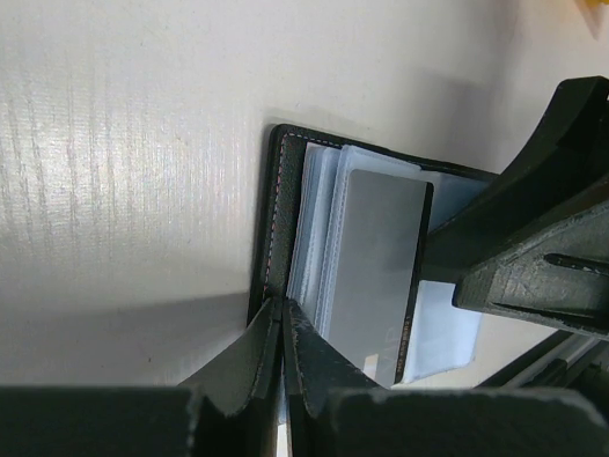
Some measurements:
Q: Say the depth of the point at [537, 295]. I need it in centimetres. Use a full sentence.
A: The point at [537, 295] sits 15.5 cm from the camera.
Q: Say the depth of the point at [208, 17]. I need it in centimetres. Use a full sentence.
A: The point at [208, 17] sits 11.7 cm from the camera.
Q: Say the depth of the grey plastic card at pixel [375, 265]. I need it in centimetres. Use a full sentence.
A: The grey plastic card at pixel [375, 265] sits 16.1 cm from the camera.
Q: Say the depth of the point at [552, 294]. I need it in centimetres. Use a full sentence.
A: The point at [552, 294] sits 15.7 cm from the camera.
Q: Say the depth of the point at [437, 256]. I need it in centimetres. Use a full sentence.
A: The point at [437, 256] sits 18.4 cm from the camera.
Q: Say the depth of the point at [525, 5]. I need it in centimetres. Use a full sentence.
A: The point at [525, 5] sits 25.2 cm from the camera.
